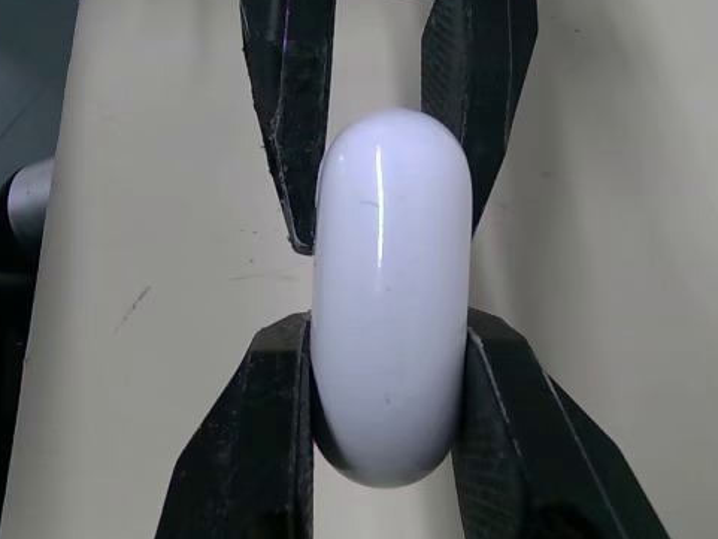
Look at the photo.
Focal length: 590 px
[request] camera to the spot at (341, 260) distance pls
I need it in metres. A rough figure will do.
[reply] 0.07 metres
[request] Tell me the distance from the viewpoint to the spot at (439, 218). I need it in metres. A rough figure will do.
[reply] 0.07 metres
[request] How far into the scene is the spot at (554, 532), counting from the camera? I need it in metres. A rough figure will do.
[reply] 0.06 metres
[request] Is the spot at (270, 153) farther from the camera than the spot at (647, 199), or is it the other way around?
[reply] The spot at (647, 199)
